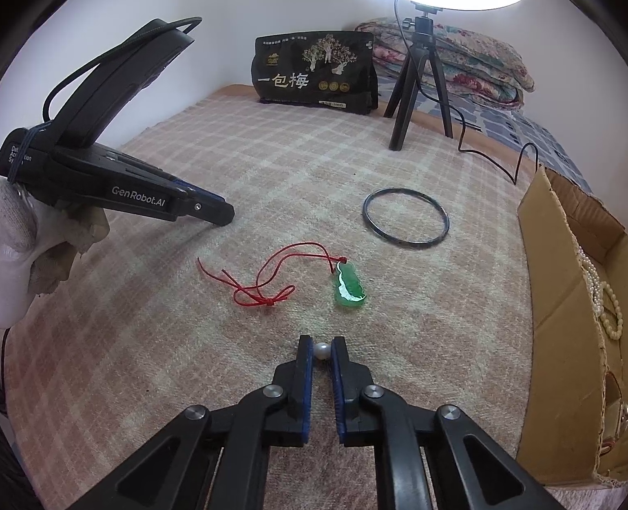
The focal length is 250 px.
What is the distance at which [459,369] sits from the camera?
4.26 inches

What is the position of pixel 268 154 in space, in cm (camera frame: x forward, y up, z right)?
(26.2, 11.3, -5.1)

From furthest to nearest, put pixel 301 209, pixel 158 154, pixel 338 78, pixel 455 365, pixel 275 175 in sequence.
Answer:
pixel 338 78
pixel 158 154
pixel 275 175
pixel 301 209
pixel 455 365

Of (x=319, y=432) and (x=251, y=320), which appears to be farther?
(x=251, y=320)

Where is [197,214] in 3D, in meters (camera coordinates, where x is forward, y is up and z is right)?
(0.161, 0.029, -0.081)

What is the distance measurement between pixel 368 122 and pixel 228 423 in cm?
38.7

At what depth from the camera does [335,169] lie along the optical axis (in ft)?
0.772

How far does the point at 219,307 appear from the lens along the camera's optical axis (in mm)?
138

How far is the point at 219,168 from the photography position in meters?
0.247

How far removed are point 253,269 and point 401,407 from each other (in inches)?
4.72

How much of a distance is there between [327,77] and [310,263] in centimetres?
35.9

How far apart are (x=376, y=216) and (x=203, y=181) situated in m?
0.172

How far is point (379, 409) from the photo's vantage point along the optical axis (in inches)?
2.52

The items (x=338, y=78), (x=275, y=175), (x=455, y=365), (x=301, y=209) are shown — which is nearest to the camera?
(x=455, y=365)

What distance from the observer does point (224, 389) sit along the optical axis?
107 millimetres

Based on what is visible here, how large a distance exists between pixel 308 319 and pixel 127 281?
0.143 metres

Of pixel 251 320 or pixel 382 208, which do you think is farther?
pixel 382 208

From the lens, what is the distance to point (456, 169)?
24.8 centimetres

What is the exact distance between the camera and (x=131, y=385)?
0.104 m

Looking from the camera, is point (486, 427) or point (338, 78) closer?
point (486, 427)

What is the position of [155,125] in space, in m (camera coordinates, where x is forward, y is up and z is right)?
(0.410, 0.287, -0.339)

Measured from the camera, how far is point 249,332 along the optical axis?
0.129 m

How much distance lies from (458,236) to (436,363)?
0.350 feet
